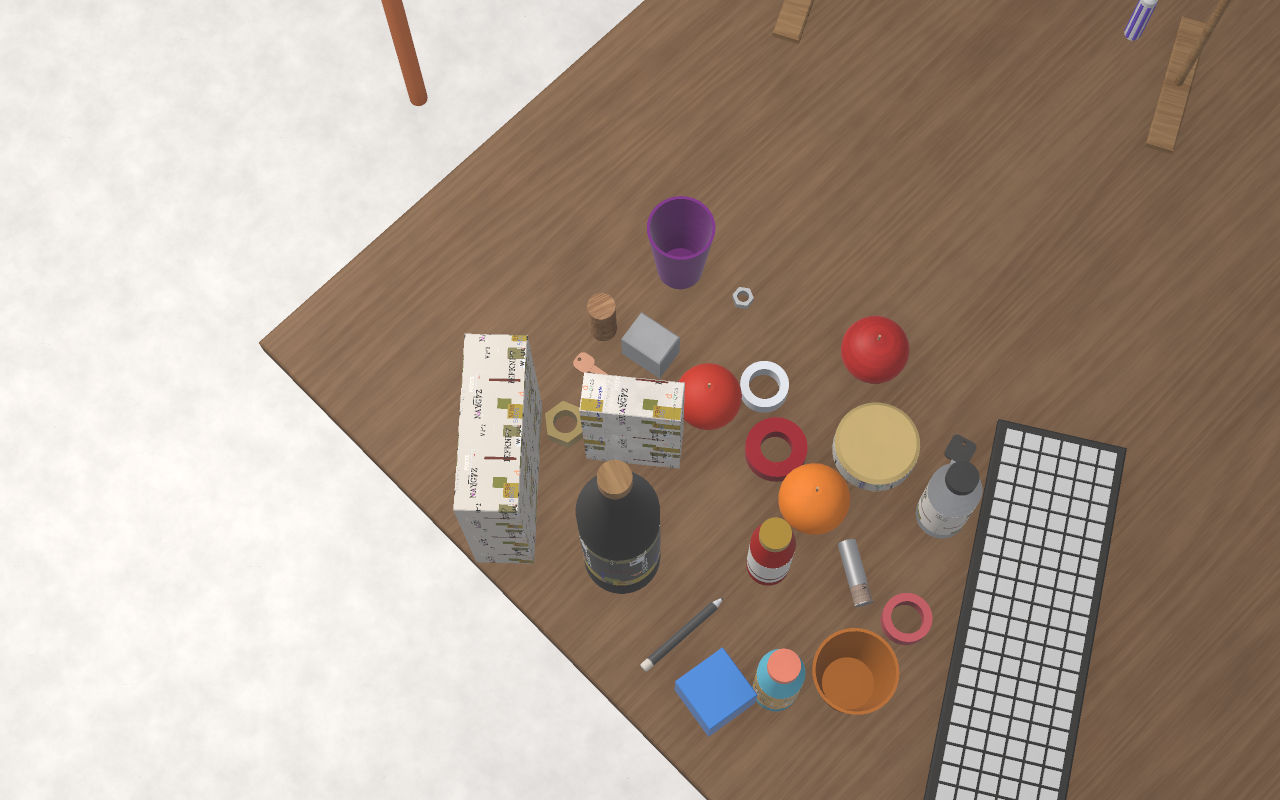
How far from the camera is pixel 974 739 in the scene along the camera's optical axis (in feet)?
5.707

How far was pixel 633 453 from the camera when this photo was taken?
71.11 inches

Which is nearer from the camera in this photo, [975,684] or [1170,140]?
[975,684]

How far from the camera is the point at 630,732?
2520 mm

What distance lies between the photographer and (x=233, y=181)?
2.779 m

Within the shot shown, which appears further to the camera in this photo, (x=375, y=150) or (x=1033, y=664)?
(x=375, y=150)

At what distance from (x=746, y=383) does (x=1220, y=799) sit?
1.989 ft

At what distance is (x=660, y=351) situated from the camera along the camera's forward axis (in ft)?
6.000

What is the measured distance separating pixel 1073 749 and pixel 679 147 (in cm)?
73.8

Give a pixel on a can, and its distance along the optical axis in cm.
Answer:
(876, 446), 181.0 cm

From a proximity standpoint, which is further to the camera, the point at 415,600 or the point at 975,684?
the point at 415,600

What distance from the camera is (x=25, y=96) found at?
2.827m

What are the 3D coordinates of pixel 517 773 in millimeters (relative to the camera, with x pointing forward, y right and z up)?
(2505, -168, -513)

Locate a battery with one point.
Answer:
(855, 572)

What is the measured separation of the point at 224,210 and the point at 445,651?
0.761m

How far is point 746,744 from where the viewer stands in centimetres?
175.8

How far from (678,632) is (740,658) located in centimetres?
6.6

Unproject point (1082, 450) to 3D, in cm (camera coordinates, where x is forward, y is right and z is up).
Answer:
(182.5, 44.2, -5.0)

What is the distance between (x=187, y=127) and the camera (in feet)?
9.211
